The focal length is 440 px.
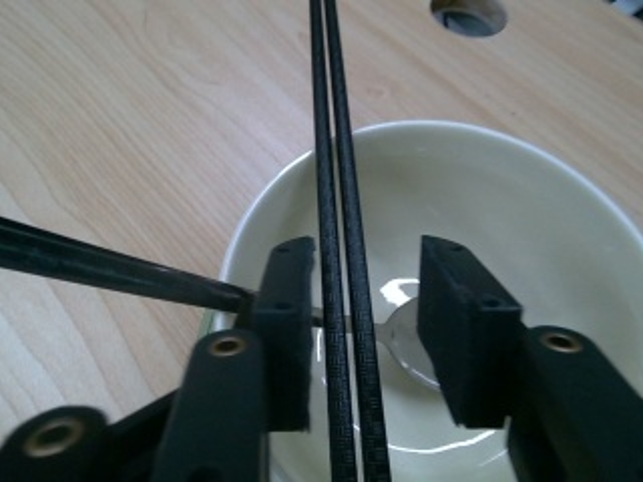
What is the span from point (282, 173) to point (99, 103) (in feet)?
0.529

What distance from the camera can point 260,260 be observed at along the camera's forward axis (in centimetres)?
12.1

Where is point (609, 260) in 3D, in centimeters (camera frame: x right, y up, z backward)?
(8.7, -0.6, -12.9)

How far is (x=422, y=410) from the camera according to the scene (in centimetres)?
15.2

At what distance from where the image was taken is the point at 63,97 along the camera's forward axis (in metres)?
0.227

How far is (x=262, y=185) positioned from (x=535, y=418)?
0.164m

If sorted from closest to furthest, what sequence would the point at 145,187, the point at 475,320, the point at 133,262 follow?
1. the point at 475,320
2. the point at 133,262
3. the point at 145,187

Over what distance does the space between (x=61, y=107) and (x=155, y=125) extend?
5.0 cm

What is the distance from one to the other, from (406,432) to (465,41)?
227 millimetres

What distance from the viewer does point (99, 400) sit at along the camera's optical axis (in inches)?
6.34

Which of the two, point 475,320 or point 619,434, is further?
point 475,320

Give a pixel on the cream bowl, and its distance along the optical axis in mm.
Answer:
(549,229), 142 mm

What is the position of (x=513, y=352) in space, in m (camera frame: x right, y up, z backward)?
(0.032, -0.019, -0.072)

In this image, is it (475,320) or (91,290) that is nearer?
(475,320)

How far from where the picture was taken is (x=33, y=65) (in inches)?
9.30

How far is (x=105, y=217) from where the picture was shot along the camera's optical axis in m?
0.196

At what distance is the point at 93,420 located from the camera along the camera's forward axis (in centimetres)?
5.8

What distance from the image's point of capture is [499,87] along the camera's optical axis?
0.246 m
